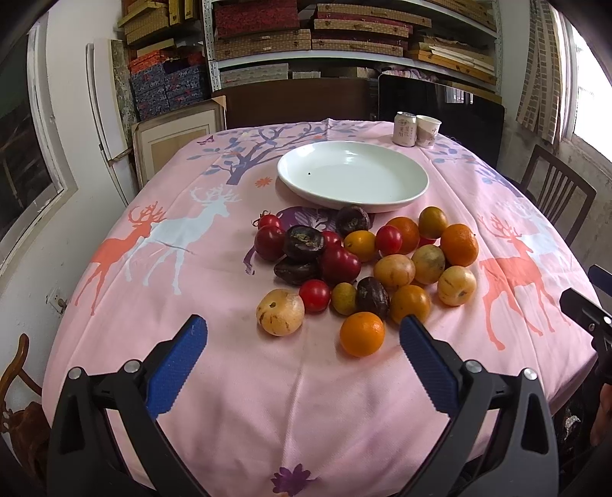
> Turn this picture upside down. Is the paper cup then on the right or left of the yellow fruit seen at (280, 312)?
left
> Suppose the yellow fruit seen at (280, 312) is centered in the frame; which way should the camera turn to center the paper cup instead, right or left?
right
